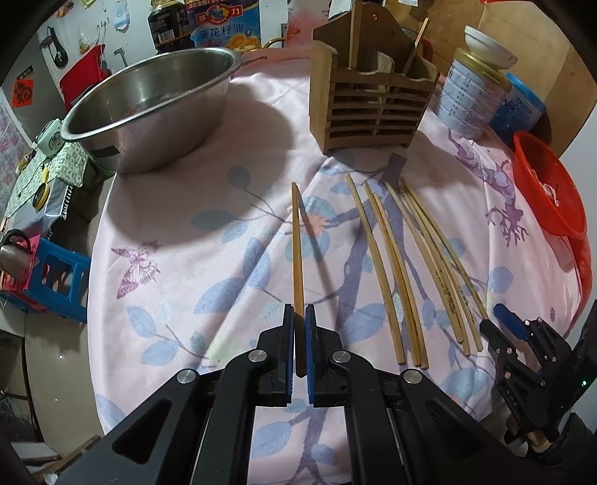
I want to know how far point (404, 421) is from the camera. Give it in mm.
50 millimeters.
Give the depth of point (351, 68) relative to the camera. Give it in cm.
Somewhere near 16.8 centimeters.
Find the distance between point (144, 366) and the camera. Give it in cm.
About 16.2 centimeters.
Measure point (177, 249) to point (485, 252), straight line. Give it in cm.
approx 36.8 centimeters
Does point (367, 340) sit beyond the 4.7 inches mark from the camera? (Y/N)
Y
